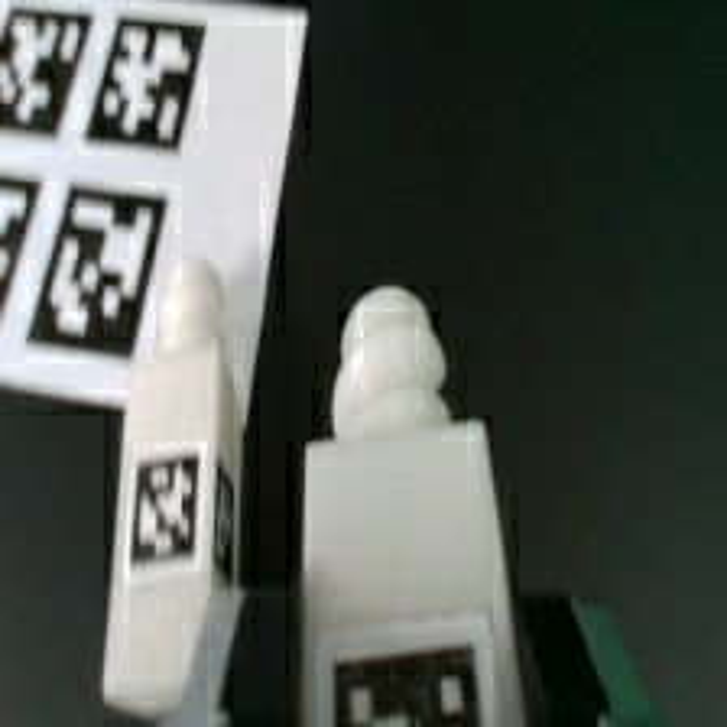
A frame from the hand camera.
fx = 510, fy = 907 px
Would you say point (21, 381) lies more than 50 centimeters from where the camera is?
nope
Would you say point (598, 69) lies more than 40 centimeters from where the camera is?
nope
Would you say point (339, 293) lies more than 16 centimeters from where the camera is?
yep
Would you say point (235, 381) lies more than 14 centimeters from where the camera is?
yep
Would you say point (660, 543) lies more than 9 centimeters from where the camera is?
yep
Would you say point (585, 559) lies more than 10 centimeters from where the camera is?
yep
